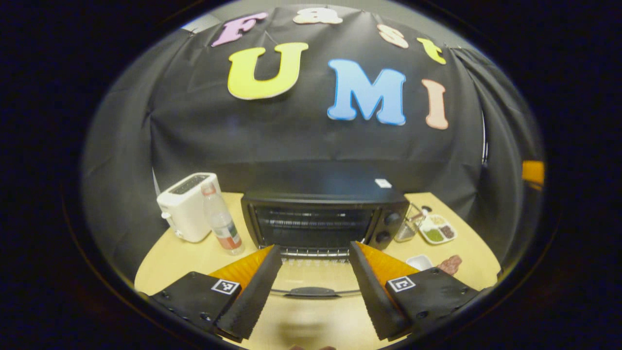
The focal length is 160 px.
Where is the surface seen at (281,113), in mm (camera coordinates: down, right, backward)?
(-281, -116, -529)

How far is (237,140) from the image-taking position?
56.7 centimetres

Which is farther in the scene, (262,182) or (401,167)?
(401,167)

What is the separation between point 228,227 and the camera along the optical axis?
31.1 cm

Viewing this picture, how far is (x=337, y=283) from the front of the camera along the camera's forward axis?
0.28 meters

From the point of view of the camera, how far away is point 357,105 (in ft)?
1.72

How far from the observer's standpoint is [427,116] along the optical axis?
52.6 cm

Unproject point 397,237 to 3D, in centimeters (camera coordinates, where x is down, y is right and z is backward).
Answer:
(20.2, 25.6, -38.5)

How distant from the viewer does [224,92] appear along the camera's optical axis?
0.47 m

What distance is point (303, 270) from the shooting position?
12.63 inches

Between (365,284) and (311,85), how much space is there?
2.075 ft

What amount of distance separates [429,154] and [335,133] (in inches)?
19.76

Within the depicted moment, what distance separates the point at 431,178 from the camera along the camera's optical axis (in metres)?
0.67

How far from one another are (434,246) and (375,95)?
0.67m

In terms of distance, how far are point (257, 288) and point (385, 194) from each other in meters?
0.32

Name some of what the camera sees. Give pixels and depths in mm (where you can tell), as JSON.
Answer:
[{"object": "electric oven", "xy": [321, 218]}, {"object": "toaster", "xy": [186, 206], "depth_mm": 319}]

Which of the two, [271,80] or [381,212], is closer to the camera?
[381,212]

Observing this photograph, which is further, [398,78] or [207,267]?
[398,78]
